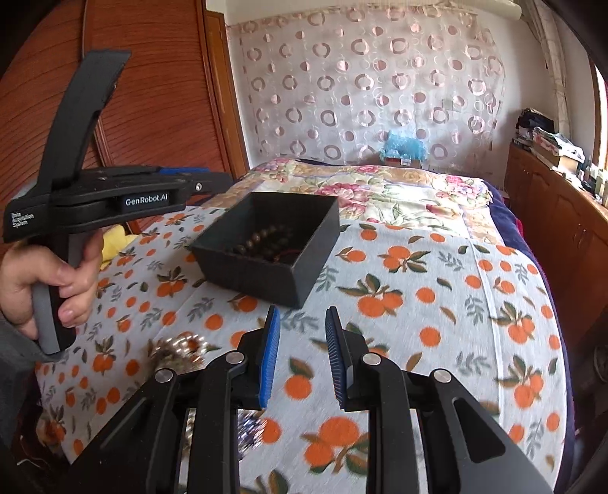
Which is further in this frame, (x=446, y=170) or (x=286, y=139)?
(x=286, y=139)

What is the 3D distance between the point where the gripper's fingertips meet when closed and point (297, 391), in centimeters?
7.4

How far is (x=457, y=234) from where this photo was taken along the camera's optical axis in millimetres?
717

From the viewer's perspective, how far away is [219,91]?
1034mm

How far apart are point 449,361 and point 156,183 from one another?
0.787 feet

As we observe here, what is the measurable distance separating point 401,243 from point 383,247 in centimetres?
2.4

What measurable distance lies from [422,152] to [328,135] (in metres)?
0.824

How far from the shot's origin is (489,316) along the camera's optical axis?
172mm

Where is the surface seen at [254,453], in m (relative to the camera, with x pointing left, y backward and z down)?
(0.035, -0.120, 0.140)

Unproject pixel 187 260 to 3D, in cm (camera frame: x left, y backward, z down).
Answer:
(16.4, -30.5, 0.7)

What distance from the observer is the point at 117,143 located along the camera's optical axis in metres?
0.619

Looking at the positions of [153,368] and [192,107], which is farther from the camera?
[192,107]

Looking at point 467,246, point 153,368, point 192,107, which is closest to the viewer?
point 153,368

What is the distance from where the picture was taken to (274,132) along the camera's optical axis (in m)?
1.999

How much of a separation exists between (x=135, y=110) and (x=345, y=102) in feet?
5.170

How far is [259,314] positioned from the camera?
0.221 meters

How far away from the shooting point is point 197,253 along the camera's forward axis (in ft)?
0.753

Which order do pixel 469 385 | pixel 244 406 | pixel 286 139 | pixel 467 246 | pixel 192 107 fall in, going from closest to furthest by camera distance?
pixel 244 406 < pixel 469 385 < pixel 467 246 < pixel 192 107 < pixel 286 139

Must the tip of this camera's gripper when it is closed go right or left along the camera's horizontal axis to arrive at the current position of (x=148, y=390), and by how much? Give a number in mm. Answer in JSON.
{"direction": "left", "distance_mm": 52}

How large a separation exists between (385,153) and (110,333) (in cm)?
198.0

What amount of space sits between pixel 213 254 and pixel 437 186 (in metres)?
1.181

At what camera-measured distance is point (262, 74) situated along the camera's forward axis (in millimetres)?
1630

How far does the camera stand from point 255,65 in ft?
5.193

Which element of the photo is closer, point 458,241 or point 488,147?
point 458,241

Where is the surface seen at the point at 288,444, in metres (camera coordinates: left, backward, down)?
(0.010, -0.125, 0.132)

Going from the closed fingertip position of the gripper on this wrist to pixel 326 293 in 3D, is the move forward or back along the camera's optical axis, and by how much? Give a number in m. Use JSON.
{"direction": "forward", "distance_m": 0.102}

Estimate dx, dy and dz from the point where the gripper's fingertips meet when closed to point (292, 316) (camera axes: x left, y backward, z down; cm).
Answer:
(1.1, -8.7, 2.0)
